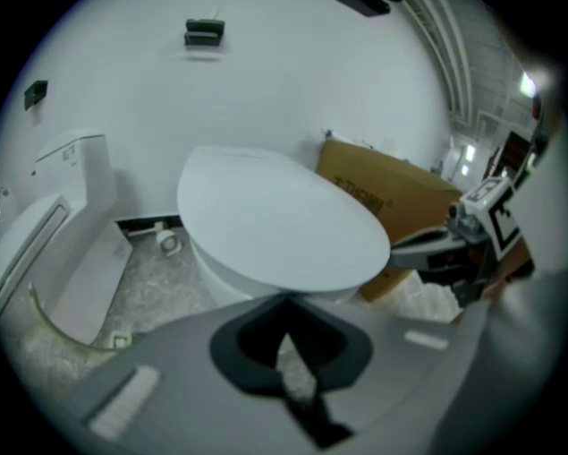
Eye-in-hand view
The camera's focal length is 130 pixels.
Measured from the camera, is the point at (386,164) farther than the point at (319,109)?
A) Yes B) No
=> B) No
Measured from the camera, is the point at (255,132) farther than the point at (187,298)?
A) No B) Yes
=> B) Yes
Measured from the camera, is the point at (232,116) farther than the point at (300,167)?
A) Yes B) No
=> A) Yes
Find the depth of the point at (292,136).
A) 1313 millimeters B) 385 millimeters C) 710 millimeters
=> C) 710 millimeters
Say how far the point at (255,132) is from the point at (319,109).
A) 425 millimeters B) 235 millimeters
=> A) 425 millimeters
Next, the distance between the point at (300,167) and the point at (386,164).
A) 391 millimeters B) 1417 millimeters C) 744 millimeters
=> A) 391 millimeters
